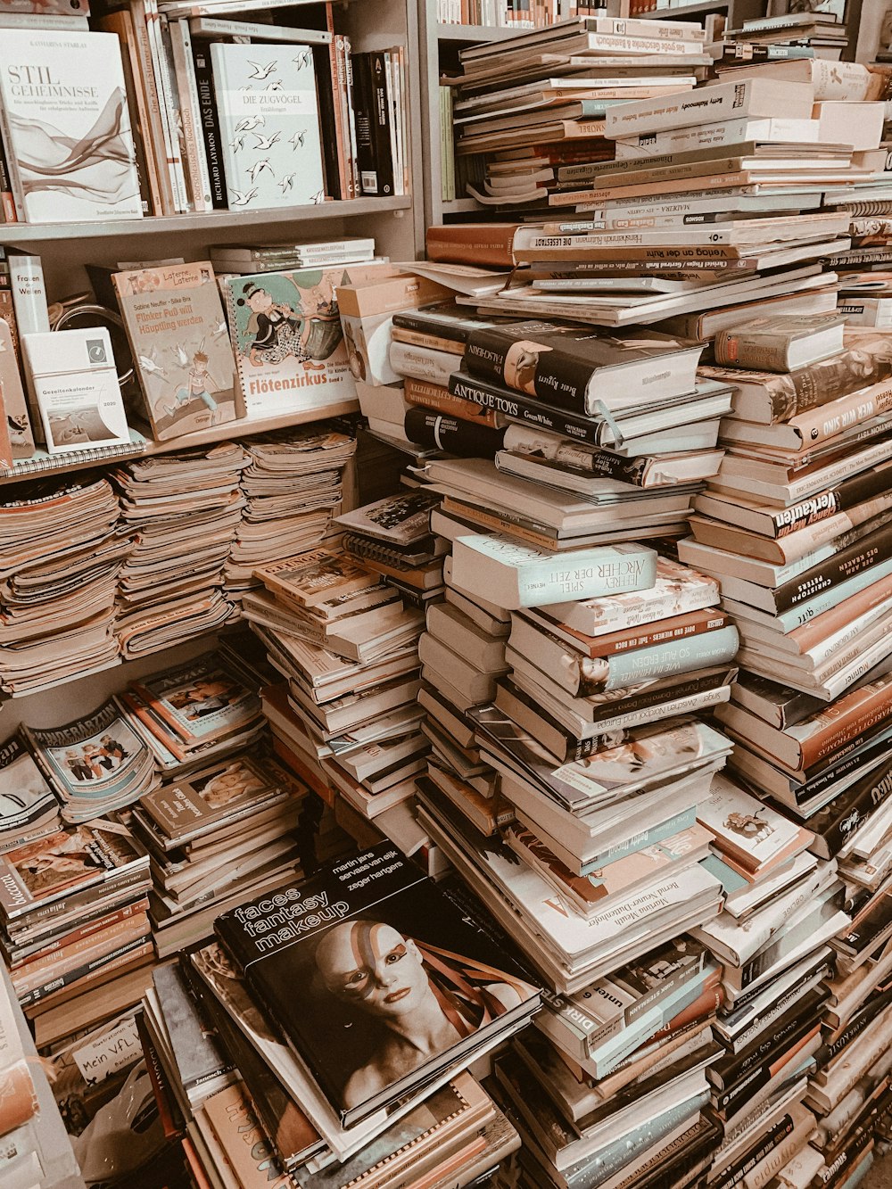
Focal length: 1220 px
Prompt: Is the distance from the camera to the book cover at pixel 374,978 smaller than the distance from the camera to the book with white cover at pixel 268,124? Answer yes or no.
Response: Yes.

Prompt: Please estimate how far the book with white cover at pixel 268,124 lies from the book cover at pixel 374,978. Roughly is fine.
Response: ~1.0 m.

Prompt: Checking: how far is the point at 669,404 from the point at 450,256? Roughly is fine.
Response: ~0.5 m.

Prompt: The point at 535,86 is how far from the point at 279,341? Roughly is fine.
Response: ~0.4 m.

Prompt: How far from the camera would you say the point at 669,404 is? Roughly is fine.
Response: ~1.2 m.

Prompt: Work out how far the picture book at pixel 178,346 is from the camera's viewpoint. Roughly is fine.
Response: ~1.4 m.

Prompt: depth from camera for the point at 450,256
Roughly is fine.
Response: ~1.5 m.

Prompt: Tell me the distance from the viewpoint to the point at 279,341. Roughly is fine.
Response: ~1.5 m.

